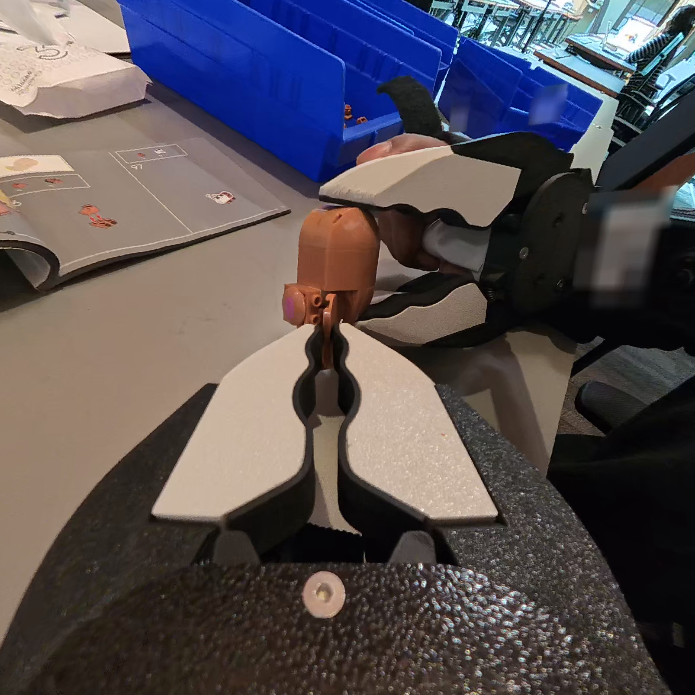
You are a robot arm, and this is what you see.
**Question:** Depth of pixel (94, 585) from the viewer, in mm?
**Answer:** 50 millimeters.

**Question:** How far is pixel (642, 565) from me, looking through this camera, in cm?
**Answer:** 19.5 centimeters.

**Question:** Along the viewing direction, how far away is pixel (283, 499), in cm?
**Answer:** 6.6 centimeters.

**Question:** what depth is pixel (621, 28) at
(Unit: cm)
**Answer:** 431.3 centimeters.

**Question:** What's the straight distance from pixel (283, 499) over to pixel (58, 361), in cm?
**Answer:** 17.1 centimeters.

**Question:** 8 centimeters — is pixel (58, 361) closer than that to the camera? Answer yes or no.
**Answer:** No.

